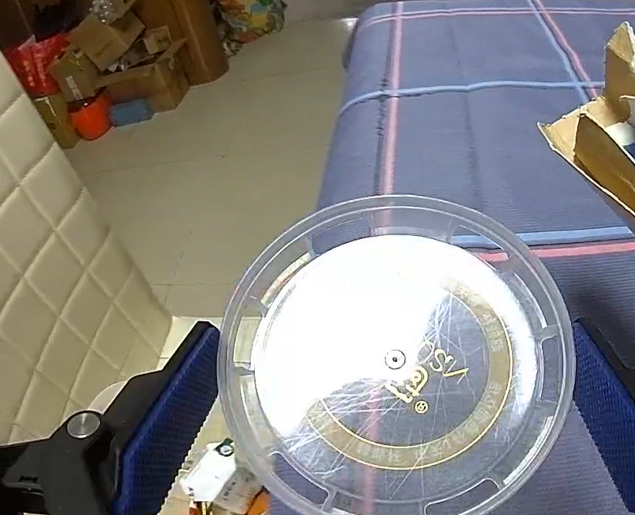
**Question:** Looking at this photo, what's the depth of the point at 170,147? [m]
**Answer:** approx. 1.86m

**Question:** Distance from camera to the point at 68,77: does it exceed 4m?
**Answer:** nope

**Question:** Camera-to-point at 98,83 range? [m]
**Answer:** approx. 1.96m

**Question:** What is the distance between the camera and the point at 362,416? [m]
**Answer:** approx. 0.11m

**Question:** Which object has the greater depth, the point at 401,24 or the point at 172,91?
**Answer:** the point at 172,91

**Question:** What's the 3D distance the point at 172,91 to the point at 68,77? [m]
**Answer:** approx. 0.53m

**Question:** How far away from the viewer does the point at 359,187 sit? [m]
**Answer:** approx. 0.29m

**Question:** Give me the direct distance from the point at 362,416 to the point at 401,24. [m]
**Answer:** approx. 0.44m

